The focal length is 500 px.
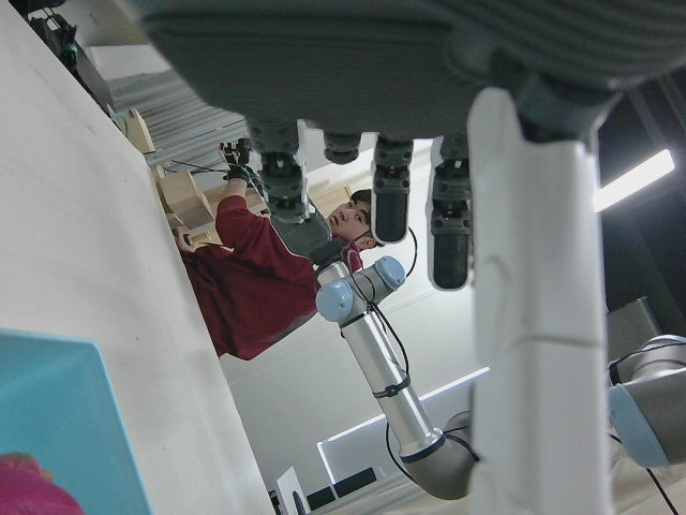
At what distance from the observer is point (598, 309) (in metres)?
0.083

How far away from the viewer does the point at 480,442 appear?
0.301ft

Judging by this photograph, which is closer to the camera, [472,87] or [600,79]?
[600,79]

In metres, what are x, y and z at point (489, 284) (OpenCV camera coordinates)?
(0.026, 0.005, 0.089)

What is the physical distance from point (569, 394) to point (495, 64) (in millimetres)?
55

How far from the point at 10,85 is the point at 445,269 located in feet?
2.490

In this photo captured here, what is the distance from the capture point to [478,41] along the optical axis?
0.254 feet

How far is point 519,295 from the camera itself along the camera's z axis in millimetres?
84

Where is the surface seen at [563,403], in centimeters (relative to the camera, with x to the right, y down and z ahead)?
(3.6, 2.4, 8.1)

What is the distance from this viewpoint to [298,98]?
0.098 meters

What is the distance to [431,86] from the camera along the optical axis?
9.6 centimetres

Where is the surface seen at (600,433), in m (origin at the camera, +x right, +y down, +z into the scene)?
(0.042, 0.030, 0.082)

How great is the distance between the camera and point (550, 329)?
0.082 m

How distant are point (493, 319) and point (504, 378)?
0.40 inches

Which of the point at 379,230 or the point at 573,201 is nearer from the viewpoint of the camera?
the point at 573,201

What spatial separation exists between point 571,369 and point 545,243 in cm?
2.1

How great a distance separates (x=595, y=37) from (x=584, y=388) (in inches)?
2.10

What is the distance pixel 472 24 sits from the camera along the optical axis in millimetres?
68

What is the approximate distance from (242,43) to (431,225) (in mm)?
145

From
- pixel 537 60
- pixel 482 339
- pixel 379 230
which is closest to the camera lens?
pixel 537 60

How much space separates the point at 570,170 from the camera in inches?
3.18

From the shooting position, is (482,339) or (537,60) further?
(482,339)

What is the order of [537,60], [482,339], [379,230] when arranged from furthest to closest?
[379,230] → [482,339] → [537,60]
